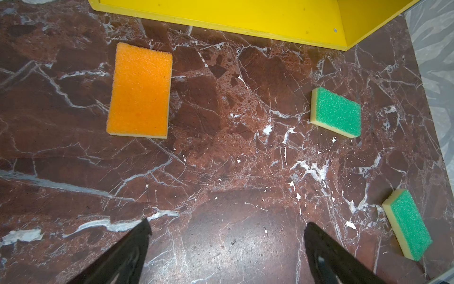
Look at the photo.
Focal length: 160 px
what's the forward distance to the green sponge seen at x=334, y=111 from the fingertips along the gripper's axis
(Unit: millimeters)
About 245 millimeters.

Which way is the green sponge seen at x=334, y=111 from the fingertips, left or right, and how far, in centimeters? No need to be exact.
Around 22 centimeters right.

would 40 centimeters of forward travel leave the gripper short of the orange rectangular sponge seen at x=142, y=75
no

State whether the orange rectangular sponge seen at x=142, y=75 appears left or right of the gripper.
Looks like left.

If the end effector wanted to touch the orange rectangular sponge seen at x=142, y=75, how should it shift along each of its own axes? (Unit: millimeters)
Go 113 millimeters left, 65 millimeters up and 169 millimeters forward.

